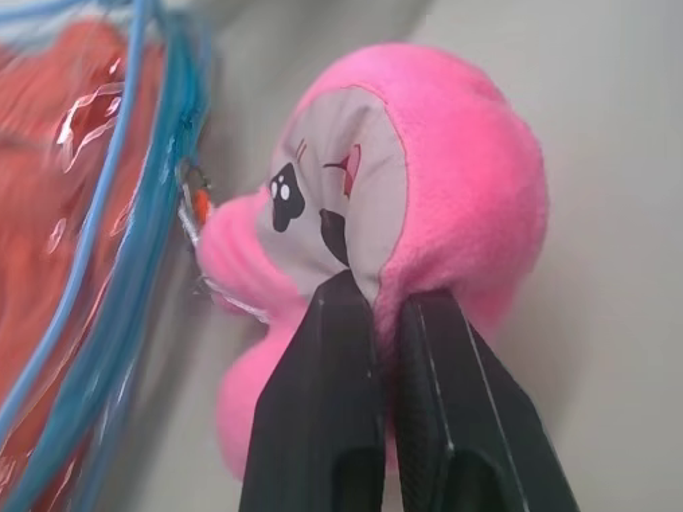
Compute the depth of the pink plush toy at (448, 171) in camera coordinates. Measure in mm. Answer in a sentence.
The estimated depth of the pink plush toy at (448, 171) from the camera is 84 millimeters.

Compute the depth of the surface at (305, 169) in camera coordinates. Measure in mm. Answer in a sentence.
The estimated depth of the surface at (305, 169) from the camera is 114 millimeters.

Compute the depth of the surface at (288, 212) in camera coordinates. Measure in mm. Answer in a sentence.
The estimated depth of the surface at (288, 212) from the camera is 120 millimeters.

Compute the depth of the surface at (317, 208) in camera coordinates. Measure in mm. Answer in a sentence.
The estimated depth of the surface at (317, 208) from the camera is 110 millimeters.

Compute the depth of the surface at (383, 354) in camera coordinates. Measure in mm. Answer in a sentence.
The estimated depth of the surface at (383, 354) from the camera is 79 millimeters.

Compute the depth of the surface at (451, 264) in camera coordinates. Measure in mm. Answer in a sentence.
The estimated depth of the surface at (451, 264) from the camera is 81 millimeters.

